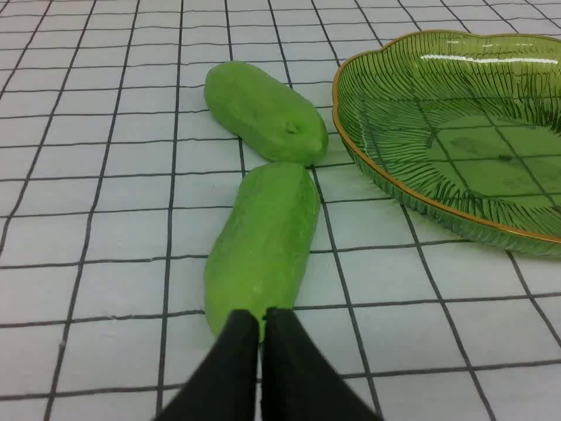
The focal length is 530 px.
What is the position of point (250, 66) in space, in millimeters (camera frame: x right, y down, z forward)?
(-23, -107, 395)

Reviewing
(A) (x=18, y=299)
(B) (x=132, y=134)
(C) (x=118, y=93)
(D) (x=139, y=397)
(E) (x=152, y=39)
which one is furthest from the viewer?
(E) (x=152, y=39)

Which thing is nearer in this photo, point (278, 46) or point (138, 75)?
point (138, 75)

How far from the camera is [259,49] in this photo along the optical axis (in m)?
0.49

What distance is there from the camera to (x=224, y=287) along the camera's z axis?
23.5 centimetres

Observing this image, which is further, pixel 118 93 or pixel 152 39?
pixel 152 39

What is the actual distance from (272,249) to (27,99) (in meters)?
0.27

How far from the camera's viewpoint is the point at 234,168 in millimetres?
357

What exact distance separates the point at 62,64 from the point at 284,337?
430mm

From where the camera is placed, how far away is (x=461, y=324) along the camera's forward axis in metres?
0.27

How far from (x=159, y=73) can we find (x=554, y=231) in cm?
32.2

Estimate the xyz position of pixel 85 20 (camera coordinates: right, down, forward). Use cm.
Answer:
(-19.4, -18.9, 52.1)

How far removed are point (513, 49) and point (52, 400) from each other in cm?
41.5

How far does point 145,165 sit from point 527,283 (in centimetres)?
24.3

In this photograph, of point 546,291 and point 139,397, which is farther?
point 546,291

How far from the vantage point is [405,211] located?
13.07 inches

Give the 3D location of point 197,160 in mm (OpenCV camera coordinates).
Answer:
(-57, -35, 362)

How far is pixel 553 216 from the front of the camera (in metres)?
0.34

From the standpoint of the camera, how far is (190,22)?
0.53m

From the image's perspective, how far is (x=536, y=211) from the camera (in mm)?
339

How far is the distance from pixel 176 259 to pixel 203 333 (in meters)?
0.05

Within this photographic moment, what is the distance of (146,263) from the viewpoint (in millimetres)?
288

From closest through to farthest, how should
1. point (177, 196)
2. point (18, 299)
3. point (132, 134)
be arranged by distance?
1. point (18, 299)
2. point (177, 196)
3. point (132, 134)
